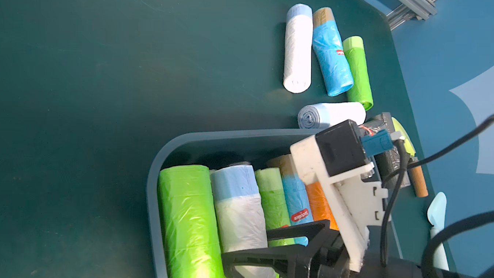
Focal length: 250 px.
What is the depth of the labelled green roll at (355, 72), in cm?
51.1
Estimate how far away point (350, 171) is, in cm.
16.9
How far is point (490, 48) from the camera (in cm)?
56.3
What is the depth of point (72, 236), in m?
0.22
